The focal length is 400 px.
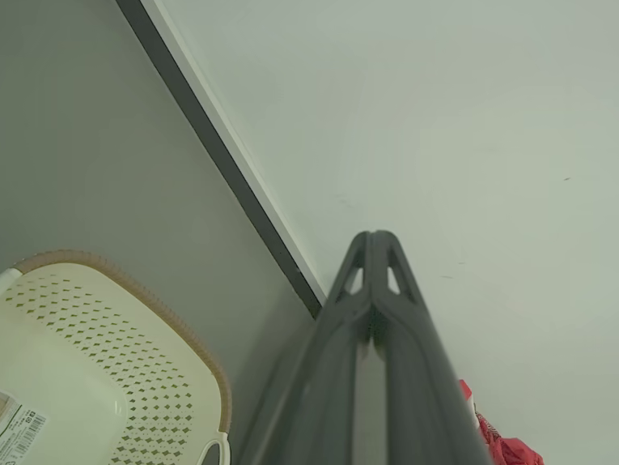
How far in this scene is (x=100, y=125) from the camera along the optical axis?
0.58 m

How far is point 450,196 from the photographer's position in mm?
648

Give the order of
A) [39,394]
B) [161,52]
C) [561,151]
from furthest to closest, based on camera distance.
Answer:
1. [161,52]
2. [561,151]
3. [39,394]

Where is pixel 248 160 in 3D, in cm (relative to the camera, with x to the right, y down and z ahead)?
(-10.3, -12.6, 70.8)

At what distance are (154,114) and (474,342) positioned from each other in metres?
0.69

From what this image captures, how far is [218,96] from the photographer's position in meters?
0.65

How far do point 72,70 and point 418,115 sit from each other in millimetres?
490

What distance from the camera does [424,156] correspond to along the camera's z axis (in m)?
0.62

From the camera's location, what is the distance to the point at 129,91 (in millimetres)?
624

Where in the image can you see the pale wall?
(578, 123)

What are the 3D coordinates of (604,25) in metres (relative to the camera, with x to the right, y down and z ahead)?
(0.370, -0.264, 0.430)

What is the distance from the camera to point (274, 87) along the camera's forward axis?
0.62 metres

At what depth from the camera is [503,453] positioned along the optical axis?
59.0cm

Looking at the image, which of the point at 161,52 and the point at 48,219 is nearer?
the point at 48,219

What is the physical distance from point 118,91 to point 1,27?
0.486 ft

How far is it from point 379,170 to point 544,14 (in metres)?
0.32

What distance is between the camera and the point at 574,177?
532mm

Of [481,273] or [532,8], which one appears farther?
[481,273]
